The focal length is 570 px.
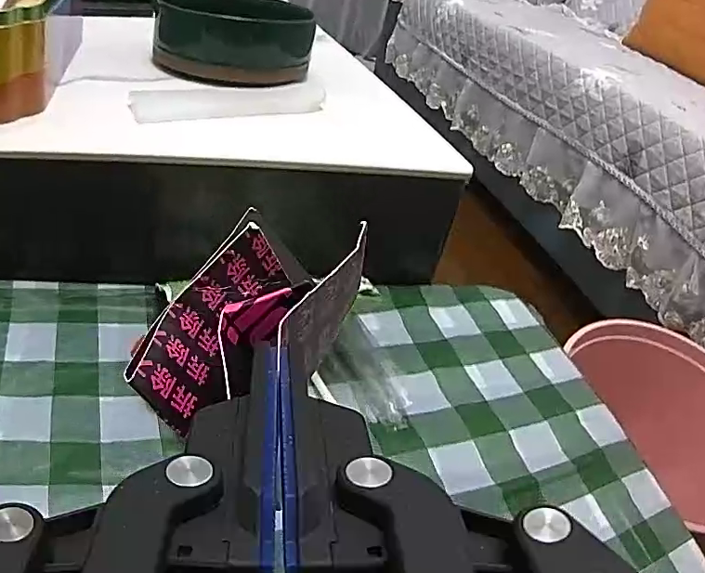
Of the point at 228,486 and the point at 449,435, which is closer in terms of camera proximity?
the point at 228,486

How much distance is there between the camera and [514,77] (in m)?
1.121

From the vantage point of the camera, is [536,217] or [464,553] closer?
[464,553]

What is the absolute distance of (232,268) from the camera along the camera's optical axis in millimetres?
160

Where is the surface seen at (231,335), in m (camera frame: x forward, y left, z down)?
(0.150, 0.032, 0.013)

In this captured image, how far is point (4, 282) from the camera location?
1.065 feet

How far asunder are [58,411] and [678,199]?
83.6 cm

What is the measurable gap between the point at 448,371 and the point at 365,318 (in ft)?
0.228

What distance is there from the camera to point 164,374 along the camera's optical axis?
14.2 centimetres

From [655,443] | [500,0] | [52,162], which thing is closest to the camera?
[52,162]

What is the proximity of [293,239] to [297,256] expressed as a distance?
15 millimetres

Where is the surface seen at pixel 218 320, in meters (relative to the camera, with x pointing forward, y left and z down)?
(0.152, 0.036, 0.010)

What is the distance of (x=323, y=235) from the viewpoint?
0.383m

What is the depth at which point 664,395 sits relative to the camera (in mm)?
539

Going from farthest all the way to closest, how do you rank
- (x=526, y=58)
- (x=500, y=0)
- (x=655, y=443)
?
(x=500, y=0) → (x=526, y=58) → (x=655, y=443)

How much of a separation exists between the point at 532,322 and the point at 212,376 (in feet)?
1.118

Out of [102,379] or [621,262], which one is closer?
[102,379]

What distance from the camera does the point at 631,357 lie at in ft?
1.757

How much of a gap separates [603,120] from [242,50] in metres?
0.719

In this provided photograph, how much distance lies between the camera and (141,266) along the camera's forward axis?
355mm

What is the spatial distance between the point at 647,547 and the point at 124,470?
11.53 inches

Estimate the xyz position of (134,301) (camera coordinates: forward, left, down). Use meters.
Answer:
(0.353, 0.141, 0.012)

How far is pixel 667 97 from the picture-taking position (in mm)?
889
